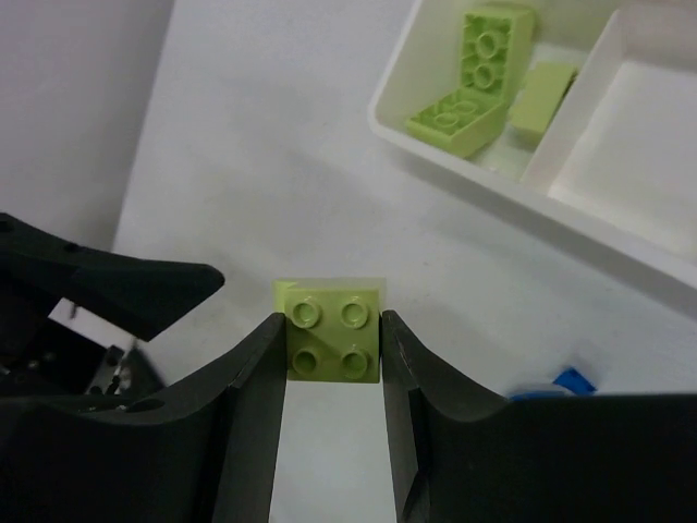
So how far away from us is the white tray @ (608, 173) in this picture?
about 8.3 inches
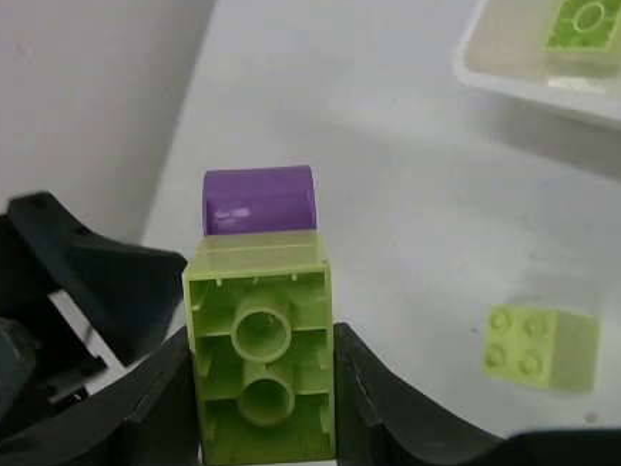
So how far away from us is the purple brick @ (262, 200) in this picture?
about 6.3 inches
